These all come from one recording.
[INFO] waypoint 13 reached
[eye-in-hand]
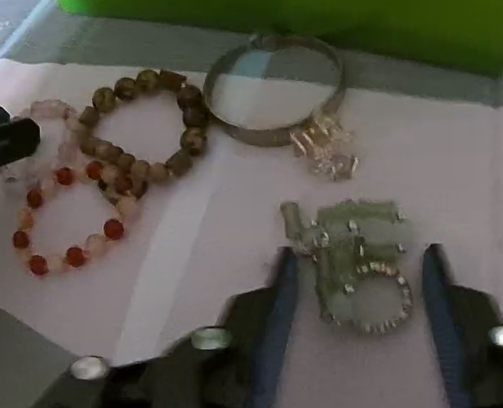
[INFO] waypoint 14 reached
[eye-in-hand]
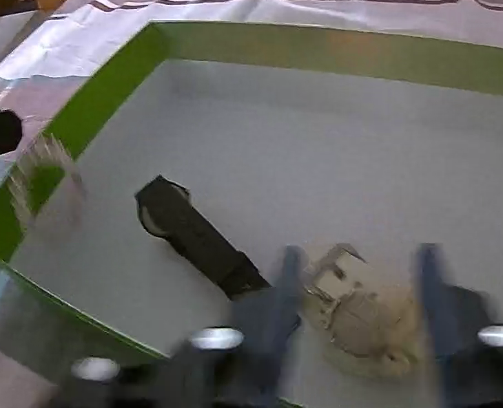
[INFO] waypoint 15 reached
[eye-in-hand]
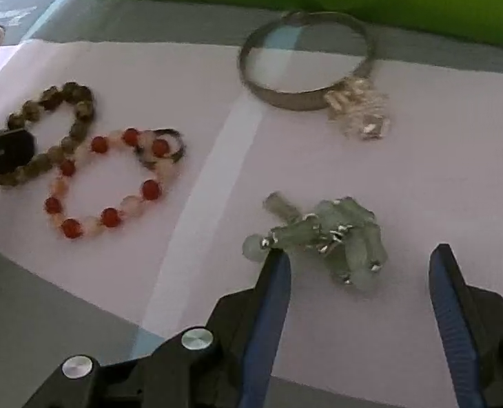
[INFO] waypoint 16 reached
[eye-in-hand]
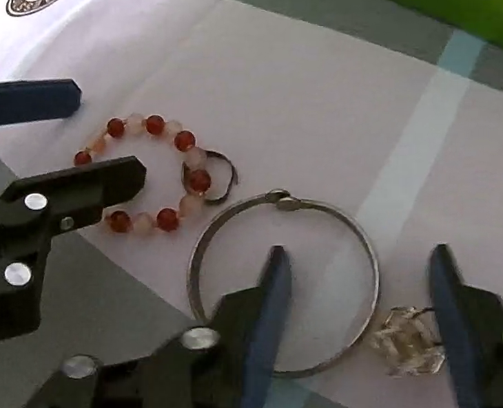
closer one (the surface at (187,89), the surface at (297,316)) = the surface at (297,316)
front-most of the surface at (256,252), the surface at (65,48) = the surface at (256,252)
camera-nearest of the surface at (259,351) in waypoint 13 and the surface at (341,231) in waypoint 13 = the surface at (259,351) in waypoint 13
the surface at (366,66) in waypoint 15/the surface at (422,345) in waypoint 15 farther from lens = the surface at (366,66) in waypoint 15
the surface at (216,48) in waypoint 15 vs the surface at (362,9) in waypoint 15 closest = the surface at (362,9) in waypoint 15
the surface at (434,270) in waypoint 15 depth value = 4.3 in
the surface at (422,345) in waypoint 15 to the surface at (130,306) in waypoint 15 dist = 3.9 in
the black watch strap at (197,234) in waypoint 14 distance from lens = 8.4 in
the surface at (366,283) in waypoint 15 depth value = 4.9 in
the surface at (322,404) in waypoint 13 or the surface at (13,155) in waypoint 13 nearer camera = the surface at (322,404) in waypoint 13
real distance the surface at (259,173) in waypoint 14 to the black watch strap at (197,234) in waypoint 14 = 2.9 in
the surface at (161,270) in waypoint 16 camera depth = 5.6 in
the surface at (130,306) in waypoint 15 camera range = 5.8 in
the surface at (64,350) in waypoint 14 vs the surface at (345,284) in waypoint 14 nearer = the surface at (345,284) in waypoint 14
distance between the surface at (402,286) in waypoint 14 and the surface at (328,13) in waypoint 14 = 12.9 in
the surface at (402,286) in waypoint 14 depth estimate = 5.8 in
